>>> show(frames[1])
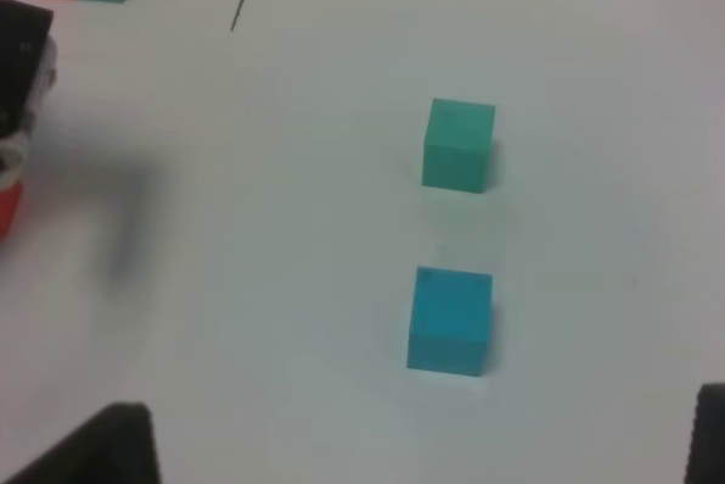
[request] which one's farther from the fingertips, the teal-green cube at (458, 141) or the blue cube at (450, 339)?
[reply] the teal-green cube
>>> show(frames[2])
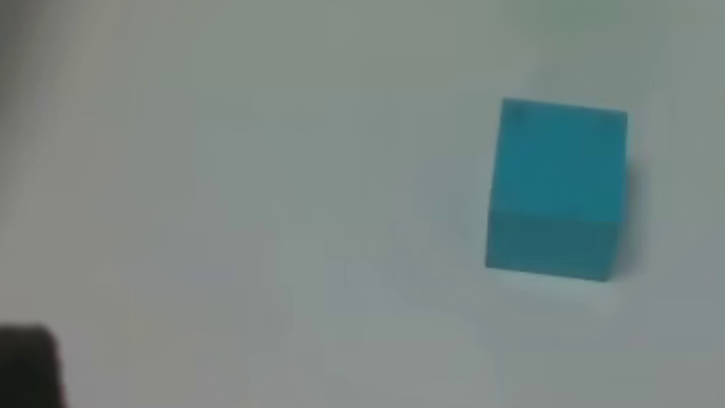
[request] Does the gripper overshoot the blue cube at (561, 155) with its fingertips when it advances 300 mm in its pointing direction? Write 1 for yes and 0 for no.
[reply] 1
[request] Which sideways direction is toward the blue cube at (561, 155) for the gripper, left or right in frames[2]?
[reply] right
